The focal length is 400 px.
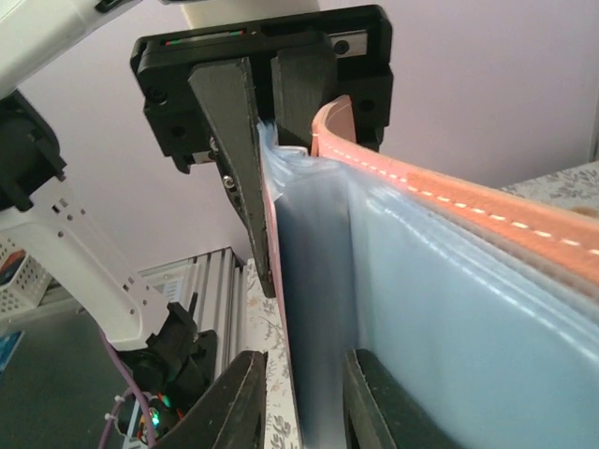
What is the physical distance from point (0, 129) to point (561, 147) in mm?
836

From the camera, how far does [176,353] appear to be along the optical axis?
1.526 ft

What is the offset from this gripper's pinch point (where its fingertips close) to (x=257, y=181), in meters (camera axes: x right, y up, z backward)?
(-0.015, 0.048, -0.028)

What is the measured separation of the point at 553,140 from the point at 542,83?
11.8cm

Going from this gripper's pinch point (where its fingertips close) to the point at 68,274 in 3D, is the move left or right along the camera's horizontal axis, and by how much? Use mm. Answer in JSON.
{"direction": "left", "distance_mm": 225}

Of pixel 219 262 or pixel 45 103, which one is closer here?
pixel 45 103

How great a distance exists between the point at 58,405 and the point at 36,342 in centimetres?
18.5

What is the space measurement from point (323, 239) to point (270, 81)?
85 mm

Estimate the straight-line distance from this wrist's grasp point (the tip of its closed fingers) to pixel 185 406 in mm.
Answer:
490

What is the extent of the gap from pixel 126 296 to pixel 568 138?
30.49 inches

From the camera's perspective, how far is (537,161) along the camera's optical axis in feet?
2.45

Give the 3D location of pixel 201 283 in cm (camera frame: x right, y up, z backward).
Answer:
(-18.0, -10.9, -73.9)

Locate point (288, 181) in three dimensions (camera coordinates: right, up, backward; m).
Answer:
(-0.002, 0.009, -0.080)

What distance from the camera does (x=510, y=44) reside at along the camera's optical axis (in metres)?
0.62

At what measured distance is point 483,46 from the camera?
0.62 m

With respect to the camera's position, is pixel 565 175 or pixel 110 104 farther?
pixel 565 175

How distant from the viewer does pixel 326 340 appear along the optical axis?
95mm

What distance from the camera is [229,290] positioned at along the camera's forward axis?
0.71 m

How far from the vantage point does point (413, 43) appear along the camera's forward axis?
1.995 ft

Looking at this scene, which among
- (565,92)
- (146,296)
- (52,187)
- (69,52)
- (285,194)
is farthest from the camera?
(565,92)

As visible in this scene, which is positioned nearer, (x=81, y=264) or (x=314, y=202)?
(x=314, y=202)

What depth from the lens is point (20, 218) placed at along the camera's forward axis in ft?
1.12

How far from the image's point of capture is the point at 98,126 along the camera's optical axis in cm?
64.1

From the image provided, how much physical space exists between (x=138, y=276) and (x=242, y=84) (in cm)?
35.6

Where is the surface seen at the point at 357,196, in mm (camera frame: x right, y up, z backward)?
(12, 6, -82)

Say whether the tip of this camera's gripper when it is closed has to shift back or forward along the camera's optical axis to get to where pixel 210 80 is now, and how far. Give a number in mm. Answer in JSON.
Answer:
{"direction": "forward", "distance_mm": 40}

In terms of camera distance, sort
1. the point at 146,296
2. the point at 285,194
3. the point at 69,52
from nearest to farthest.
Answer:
the point at 285,194, the point at 146,296, the point at 69,52
